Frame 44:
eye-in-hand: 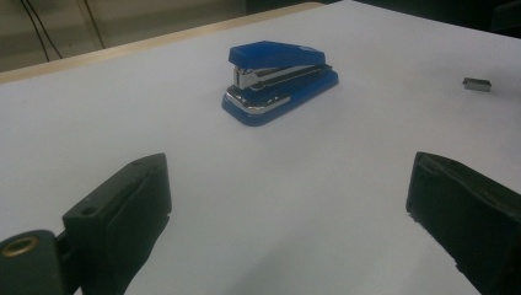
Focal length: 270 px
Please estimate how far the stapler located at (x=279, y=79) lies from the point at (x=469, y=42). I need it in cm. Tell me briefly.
approx 34.6 cm
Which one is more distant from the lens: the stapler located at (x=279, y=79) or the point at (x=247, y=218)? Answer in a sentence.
It's the stapler located at (x=279, y=79).
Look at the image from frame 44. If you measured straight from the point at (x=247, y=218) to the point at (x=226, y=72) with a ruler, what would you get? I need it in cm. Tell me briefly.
20.4 cm
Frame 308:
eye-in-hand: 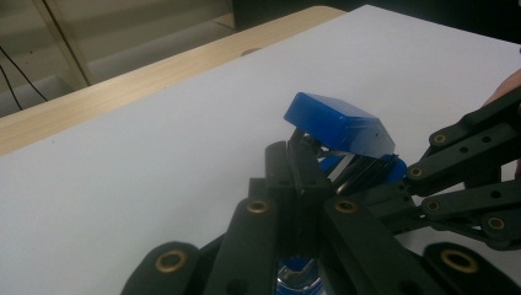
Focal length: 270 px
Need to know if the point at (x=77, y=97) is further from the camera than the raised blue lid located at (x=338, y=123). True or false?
true
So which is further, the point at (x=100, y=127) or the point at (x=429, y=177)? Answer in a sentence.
The point at (x=100, y=127) is the more distant one.
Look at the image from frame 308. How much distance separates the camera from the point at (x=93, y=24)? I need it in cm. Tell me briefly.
Estimated at 114.5 cm.
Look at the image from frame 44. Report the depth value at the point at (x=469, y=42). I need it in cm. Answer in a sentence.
It's roughly 40.3 cm from the lens.
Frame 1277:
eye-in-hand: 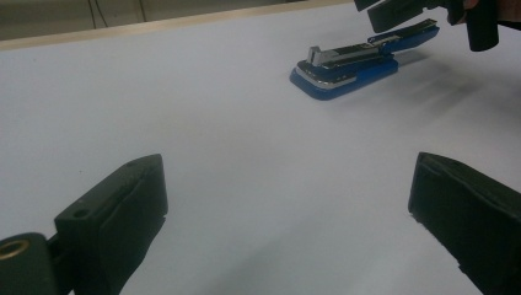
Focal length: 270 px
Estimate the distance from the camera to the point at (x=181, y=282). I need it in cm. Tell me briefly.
Around 13.7 cm.
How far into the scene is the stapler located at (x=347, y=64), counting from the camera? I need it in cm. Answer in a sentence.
That's 27.5 cm.
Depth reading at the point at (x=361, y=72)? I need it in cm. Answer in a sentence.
I'd estimate 28.8 cm.
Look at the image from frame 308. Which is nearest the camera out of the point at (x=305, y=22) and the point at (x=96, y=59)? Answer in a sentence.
The point at (x=305, y=22) is the nearer one.
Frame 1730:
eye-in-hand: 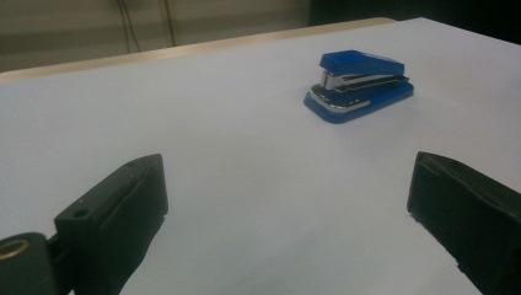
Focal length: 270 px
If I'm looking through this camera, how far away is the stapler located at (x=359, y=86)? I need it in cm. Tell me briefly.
Maybe 27.9 cm.
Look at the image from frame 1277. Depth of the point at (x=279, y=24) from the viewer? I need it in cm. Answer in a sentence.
I'd say 40.6 cm.
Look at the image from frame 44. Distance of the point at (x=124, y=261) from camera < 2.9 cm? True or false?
false
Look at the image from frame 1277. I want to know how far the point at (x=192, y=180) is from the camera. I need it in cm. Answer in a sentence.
The camera is 18.5 cm from the point at (x=192, y=180).
